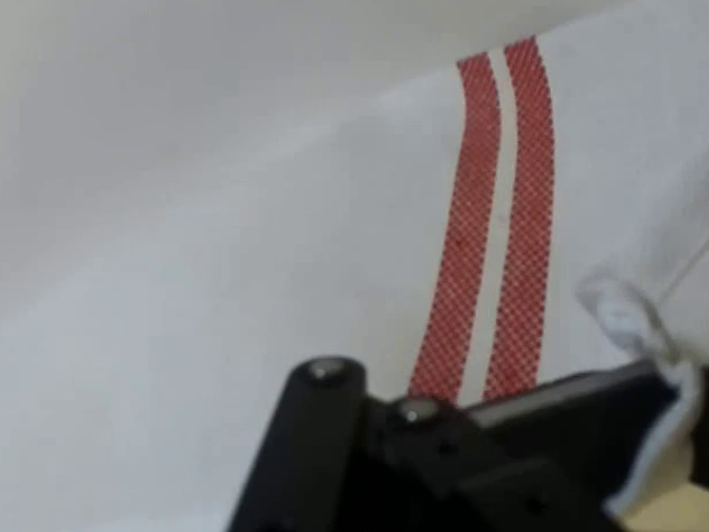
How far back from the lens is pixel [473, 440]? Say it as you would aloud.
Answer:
eleven centimetres
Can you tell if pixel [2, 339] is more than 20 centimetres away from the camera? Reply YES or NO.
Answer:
YES
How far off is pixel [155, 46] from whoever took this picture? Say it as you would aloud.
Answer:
twenty-five centimetres
